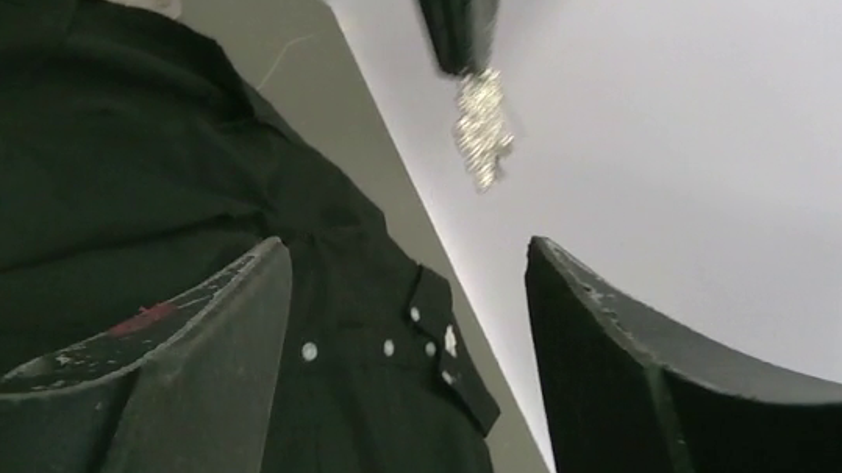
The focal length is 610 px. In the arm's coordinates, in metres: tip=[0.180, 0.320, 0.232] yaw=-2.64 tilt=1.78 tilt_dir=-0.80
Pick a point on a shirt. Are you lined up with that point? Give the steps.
Shirt: at (111, 178)
Where the gripper would land, going straight down: below the picture
Gap right in the picture ≈ -0.038 m
Gap up in the picture ≈ 0.195 m
Picture right, in the arm's axes = (cos(yaw), sin(yaw)) = (cos(-2.64), sin(-2.64)) = (-0.877, -0.481)
Picture up, in the arm's axes = (-sin(yaw), cos(yaw)) = (0.481, -0.877)
Move = gap right · picture right + gap up · picture up = -0.038 · (-0.877, -0.481) + 0.195 · (0.481, -0.877) = (0.127, -0.153) m
New position = tip + move = (0.180, 0.320) + (0.127, -0.153) = (0.307, 0.167) m
Length of the move = √(0.127² + (-0.153)²) = 0.199 m
Lined up (within 0.02 m)? 0.199 ≥ 0.02, so no
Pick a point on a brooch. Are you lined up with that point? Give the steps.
Brooch: at (480, 128)
Where the gripper would land, going straight down: below the picture
Gap right in the picture ≈ 0.008 m
Gap up in the picture ≈ 0.052 m
Picture right, in the arm's axes = (cos(yaw), sin(yaw)) = (cos(-2.64), sin(-2.64)) = (-0.877, -0.481)
Picture up, in the arm's axes = (-sin(yaw), cos(yaw)) = (0.481, -0.877)
Move = gap right · picture right + gap up · picture up = 0.008 · (-0.877, -0.481) + 0.052 · (0.481, -0.877) = (0.018, -0.049) m
New position = tip + move = (0.180, 0.320) + (0.018, -0.049) = (0.198, 0.271) m
Length of the move = √(0.018² + (-0.049)²) = 0.052 m
Lined up (within 0.02 m)? 0.052 ≥ 0.02, so no
